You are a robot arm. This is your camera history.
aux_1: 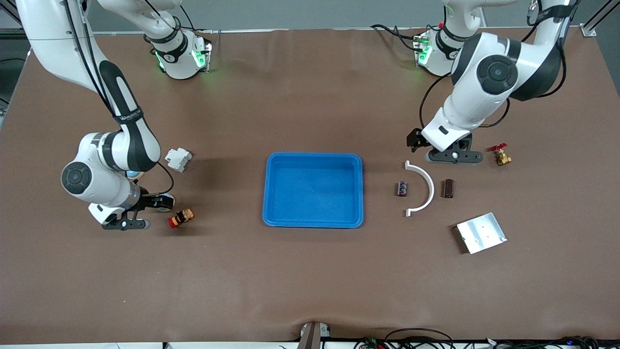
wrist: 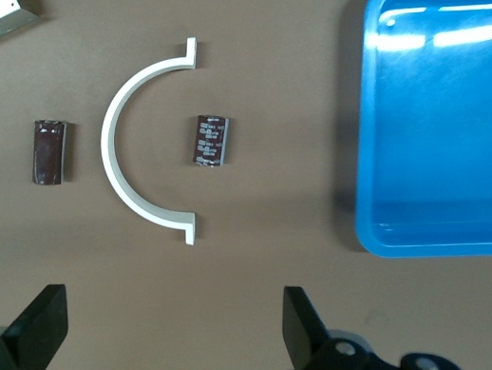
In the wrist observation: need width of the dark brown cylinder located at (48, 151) 2.8 cm
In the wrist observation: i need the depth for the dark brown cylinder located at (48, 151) 35.7 cm
